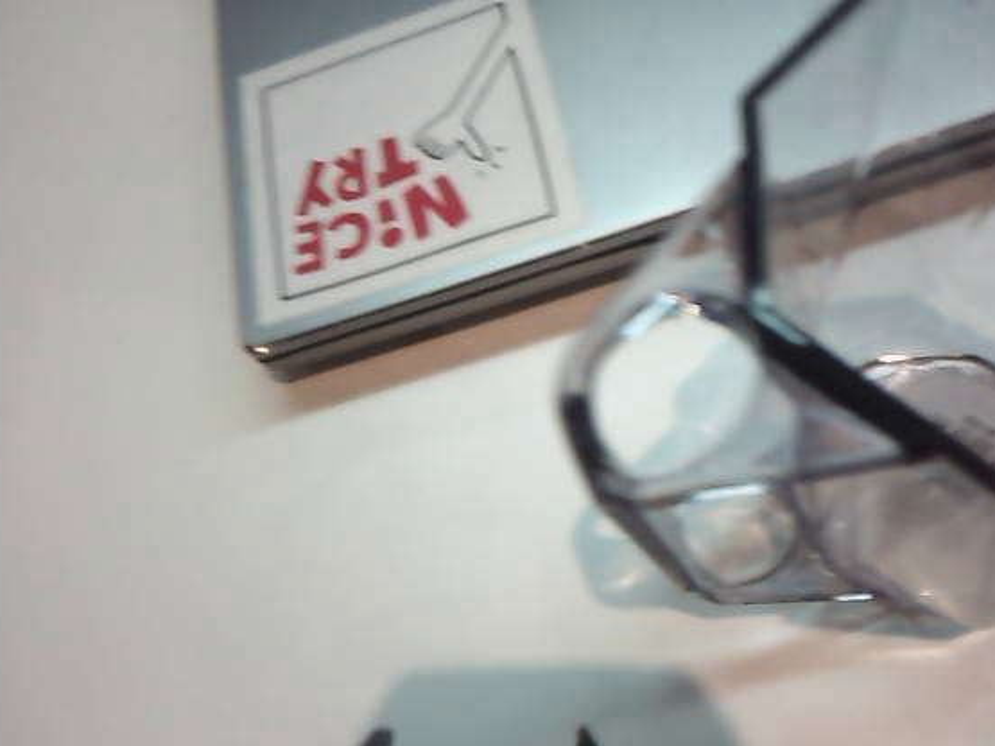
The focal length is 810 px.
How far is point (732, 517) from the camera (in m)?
0.19
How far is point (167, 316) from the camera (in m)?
0.25
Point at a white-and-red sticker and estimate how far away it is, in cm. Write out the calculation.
Location: (406, 147)
Edge pixels: (249, 194), (554, 108)
Size in the image = √((554 - 249)² + (194 - 108)²) = 317 px
True size ≈ 8.9 cm
Distance = focal length · true size / size in the image = 810 · 8.9 / 317 = 22.7 cm
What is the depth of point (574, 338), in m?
0.21
